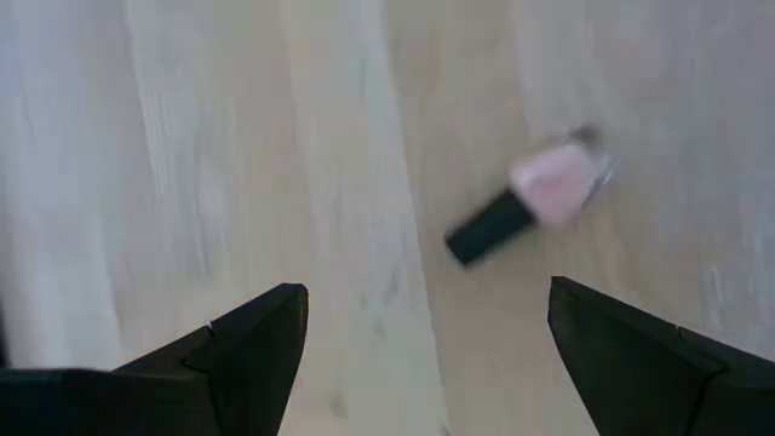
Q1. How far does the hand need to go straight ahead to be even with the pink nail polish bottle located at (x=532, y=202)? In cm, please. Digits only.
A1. 4.0

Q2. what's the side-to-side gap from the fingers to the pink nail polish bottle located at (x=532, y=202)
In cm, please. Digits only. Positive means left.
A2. -4.1

